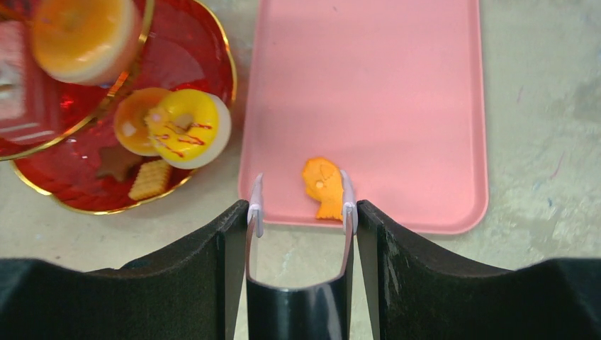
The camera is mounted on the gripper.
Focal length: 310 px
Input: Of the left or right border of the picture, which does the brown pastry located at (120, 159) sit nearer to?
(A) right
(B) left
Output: (B) left
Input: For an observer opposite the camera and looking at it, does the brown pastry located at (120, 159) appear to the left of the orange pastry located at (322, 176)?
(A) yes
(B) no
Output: (B) no
